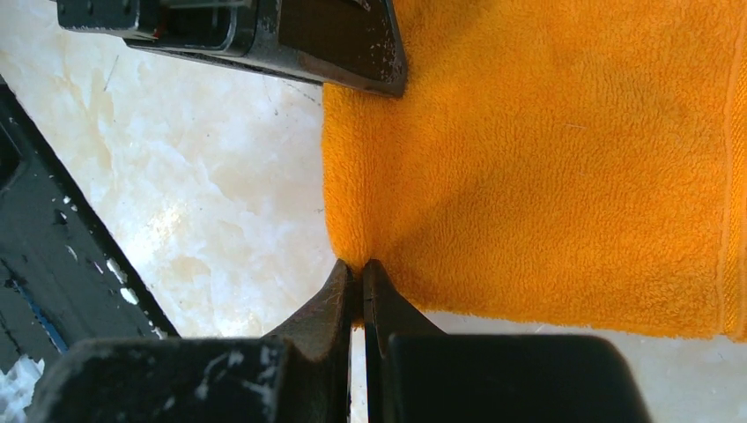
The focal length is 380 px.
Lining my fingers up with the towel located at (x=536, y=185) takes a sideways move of six centimetres right.
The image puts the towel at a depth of thirteen centimetres.
